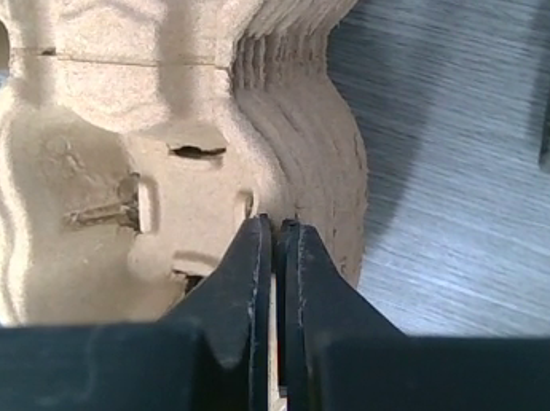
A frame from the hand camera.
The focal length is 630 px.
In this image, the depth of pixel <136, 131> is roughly 15.1 centimetres.
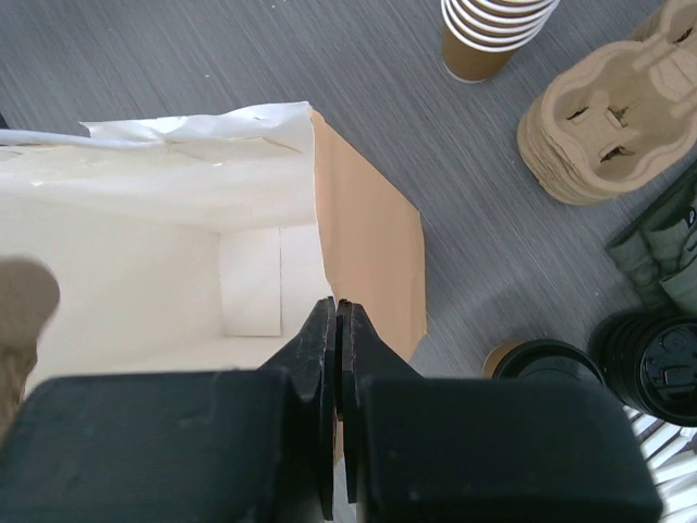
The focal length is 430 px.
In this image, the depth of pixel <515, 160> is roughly 42.8 centimetres.
